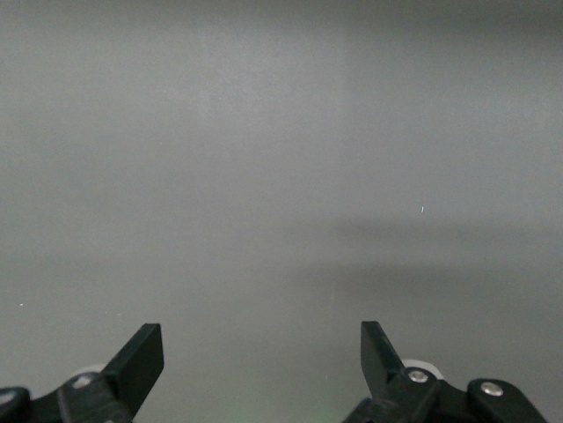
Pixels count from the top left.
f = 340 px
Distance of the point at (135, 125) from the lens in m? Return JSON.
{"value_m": 0.535}
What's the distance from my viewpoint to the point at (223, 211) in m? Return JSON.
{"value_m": 0.554}
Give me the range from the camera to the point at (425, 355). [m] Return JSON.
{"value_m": 0.581}
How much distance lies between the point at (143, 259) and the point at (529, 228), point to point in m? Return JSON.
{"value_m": 0.626}
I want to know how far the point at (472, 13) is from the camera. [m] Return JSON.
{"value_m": 0.467}
